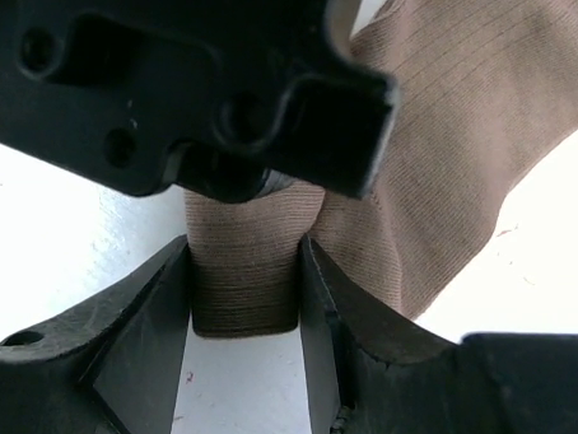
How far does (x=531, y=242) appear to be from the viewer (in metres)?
0.17

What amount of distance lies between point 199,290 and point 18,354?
75 mm

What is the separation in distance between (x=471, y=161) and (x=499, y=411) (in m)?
0.14

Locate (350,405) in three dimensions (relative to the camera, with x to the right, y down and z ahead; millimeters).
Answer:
(8, 24, 66)

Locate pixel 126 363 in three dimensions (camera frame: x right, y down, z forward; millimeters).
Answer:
(-26, 23, 80)

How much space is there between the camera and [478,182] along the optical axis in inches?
6.26

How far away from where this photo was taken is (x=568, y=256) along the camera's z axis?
0.18 m

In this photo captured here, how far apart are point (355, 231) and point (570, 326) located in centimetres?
8.9

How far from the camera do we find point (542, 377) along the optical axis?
34 millimetres

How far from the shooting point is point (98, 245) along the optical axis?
0.481 ft

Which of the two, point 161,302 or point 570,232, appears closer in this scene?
point 161,302

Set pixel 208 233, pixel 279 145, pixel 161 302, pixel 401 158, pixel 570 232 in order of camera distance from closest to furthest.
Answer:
1. pixel 279 145
2. pixel 161 302
3. pixel 208 233
4. pixel 401 158
5. pixel 570 232

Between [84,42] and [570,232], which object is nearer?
[84,42]

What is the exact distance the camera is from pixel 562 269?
0.18 meters

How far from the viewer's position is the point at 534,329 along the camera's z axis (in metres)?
0.18

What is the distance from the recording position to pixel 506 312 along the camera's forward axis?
17.5cm

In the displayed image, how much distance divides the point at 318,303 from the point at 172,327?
0.04 m

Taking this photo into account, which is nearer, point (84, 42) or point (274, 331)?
point (84, 42)

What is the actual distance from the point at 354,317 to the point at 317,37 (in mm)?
64

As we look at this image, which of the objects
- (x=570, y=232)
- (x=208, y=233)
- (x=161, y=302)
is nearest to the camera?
(x=161, y=302)

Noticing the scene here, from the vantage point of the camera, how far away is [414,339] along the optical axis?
81mm

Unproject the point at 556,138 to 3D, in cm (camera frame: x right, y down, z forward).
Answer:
(8.8, -2.6, 16.7)

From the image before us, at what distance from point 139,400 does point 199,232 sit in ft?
0.17
